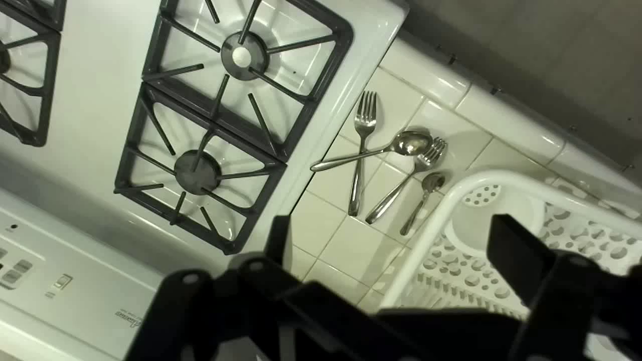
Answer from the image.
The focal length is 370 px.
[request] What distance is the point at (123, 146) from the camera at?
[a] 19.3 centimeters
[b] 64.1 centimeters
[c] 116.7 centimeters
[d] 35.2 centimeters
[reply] [b] 64.1 centimeters
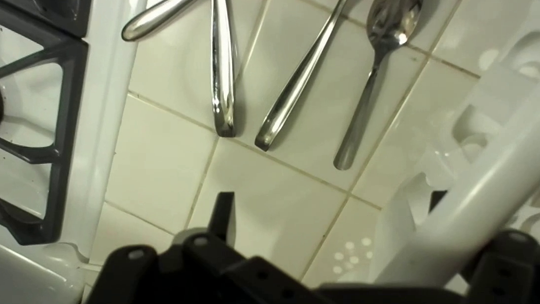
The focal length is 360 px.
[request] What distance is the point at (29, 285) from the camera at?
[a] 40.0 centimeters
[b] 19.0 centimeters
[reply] [a] 40.0 centimeters
